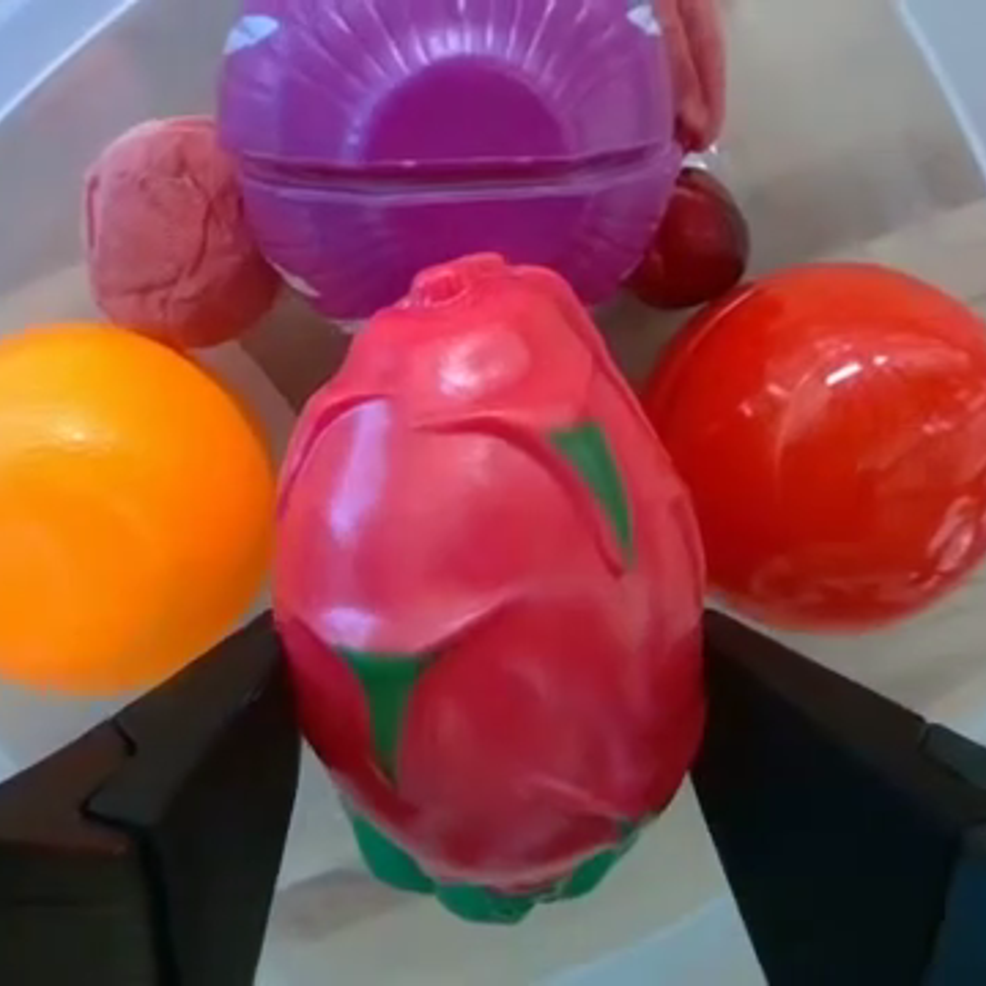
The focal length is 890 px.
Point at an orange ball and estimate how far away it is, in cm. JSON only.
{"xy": [78, 508], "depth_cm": 10.6}
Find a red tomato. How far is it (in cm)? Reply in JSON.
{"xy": [853, 436], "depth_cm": 10.8}
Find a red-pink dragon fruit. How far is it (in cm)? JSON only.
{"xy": [486, 549], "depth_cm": 8.2}
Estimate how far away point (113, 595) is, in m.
0.11
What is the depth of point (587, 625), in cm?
8.4
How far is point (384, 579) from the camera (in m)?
0.08
